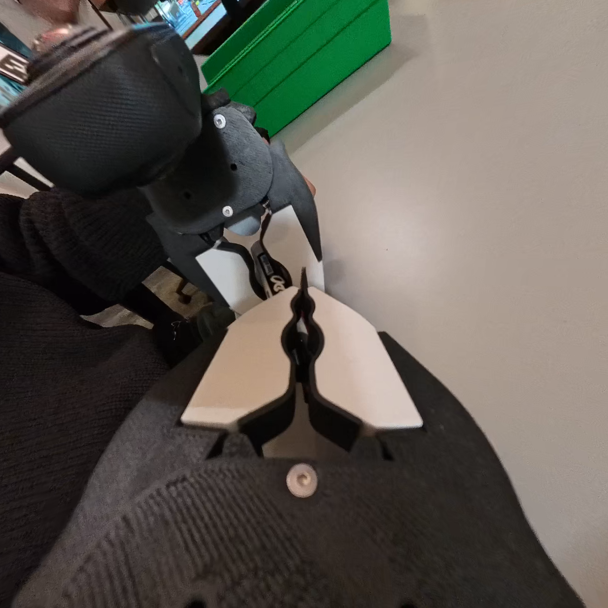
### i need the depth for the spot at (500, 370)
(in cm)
13.4

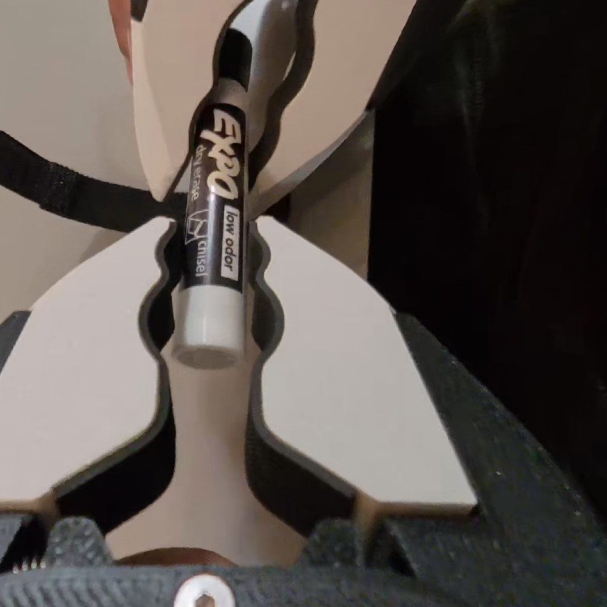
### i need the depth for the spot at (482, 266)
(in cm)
27.8

